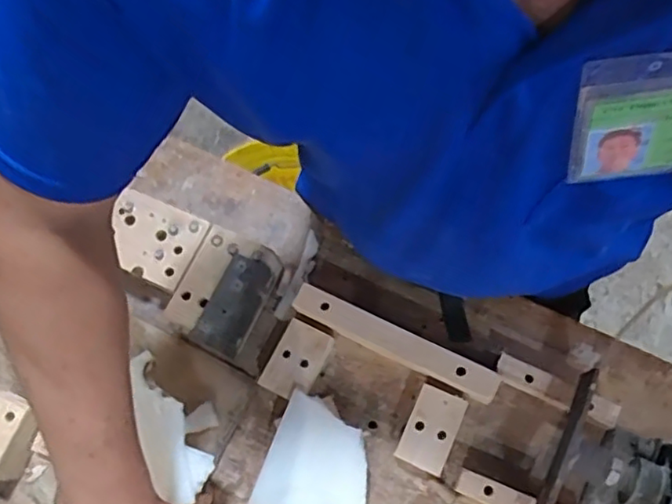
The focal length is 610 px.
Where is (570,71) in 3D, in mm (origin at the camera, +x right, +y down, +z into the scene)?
(101, -78, 259)

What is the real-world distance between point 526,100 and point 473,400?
16.36 inches

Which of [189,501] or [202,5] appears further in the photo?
[189,501]

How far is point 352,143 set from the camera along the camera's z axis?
35.9 centimetres

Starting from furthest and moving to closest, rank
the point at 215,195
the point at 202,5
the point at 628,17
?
1. the point at 215,195
2. the point at 202,5
3. the point at 628,17

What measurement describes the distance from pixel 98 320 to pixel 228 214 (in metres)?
0.312

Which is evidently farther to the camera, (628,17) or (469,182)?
(469,182)

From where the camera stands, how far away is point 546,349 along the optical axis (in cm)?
64.8

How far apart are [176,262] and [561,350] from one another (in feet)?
1.364

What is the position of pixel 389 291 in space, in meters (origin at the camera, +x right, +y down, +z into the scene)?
(0.060, 0.044, 0.689)

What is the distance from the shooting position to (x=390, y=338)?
62.7 cm

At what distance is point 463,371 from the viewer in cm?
59.6

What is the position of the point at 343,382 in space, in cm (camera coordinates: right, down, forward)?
(0.9, 13.9, 65.7)

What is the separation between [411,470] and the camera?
61.8 cm

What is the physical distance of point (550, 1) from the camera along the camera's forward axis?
251mm

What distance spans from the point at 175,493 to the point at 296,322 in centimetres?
19.3

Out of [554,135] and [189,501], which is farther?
[189,501]

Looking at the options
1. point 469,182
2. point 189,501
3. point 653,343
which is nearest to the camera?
point 469,182

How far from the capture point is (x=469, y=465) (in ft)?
1.998

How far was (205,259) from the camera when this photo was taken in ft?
2.121

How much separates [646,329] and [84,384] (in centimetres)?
140.4

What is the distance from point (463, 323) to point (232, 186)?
0.316 meters

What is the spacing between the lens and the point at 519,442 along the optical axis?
615 mm
